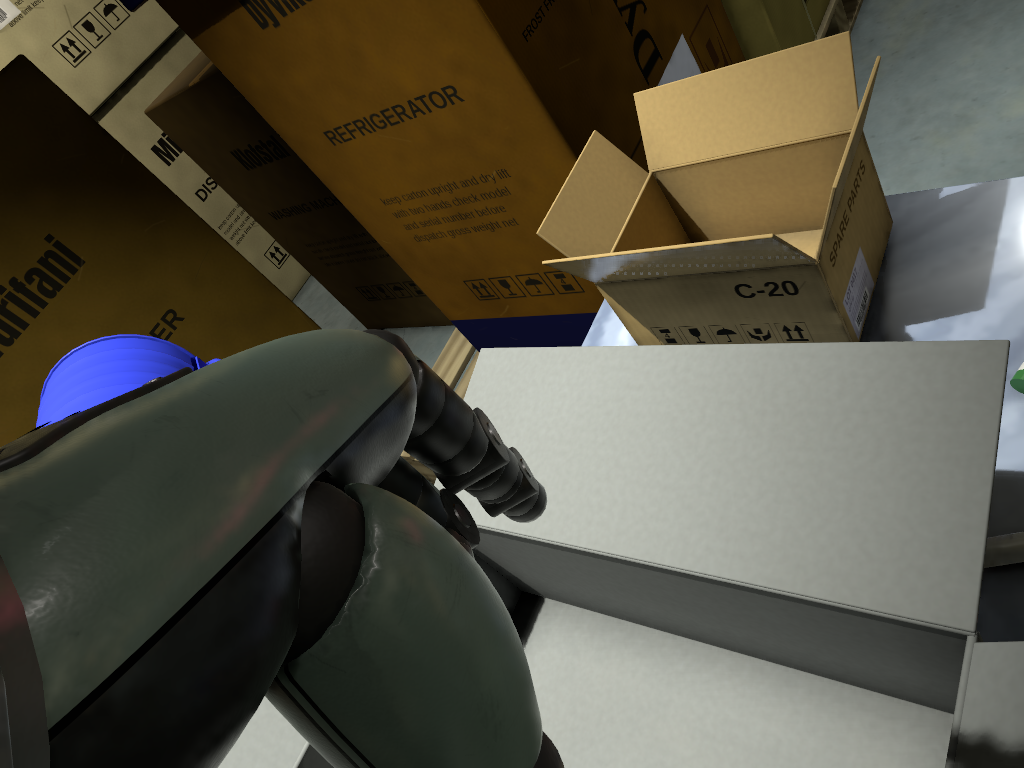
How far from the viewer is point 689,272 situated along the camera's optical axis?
603 mm

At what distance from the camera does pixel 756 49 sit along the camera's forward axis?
6.165ft

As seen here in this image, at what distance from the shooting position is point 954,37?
1.939 metres

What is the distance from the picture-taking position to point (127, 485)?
69 millimetres

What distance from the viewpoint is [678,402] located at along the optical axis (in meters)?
0.459

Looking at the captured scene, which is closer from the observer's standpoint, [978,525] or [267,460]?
[267,460]

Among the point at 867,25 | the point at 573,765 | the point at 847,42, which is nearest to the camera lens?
the point at 573,765

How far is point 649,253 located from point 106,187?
4.982 ft

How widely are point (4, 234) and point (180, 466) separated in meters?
1.776

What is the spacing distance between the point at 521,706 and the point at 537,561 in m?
0.445

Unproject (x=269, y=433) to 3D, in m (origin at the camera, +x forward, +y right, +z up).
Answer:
(0.087, -0.028, -0.006)

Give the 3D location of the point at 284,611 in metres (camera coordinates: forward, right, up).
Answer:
(0.077, -0.023, -0.023)

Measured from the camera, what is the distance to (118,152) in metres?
1.666

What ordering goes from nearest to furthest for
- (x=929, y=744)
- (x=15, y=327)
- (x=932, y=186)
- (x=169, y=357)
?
(x=929, y=744) < (x=169, y=357) < (x=15, y=327) < (x=932, y=186)

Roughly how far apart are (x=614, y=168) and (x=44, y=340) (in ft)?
4.528

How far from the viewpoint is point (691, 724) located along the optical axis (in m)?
0.493

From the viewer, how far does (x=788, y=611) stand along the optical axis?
394 millimetres

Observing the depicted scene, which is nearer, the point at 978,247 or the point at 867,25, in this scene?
the point at 978,247

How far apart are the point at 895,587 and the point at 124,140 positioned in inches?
123.36

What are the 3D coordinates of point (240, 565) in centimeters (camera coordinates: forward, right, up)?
(7.2, -2.6, -1.7)

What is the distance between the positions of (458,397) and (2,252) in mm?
1710

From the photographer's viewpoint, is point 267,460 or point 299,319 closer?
point 267,460

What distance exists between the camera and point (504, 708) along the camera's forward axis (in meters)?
0.095
